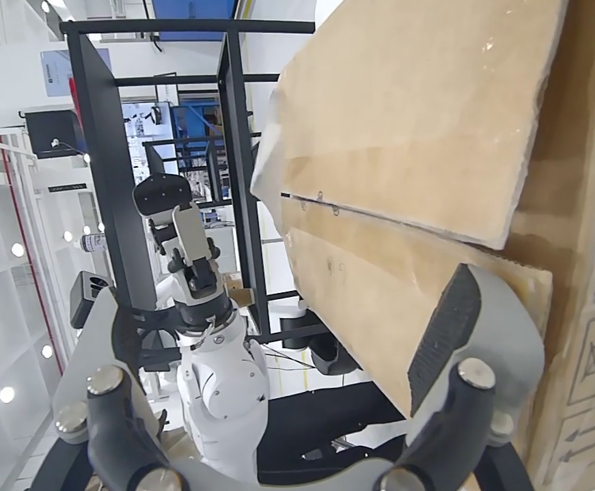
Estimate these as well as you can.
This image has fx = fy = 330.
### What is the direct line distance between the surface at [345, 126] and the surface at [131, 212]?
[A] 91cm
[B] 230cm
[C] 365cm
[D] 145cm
A

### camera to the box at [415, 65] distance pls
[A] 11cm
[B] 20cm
A

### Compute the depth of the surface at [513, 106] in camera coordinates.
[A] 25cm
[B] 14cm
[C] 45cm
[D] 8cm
D

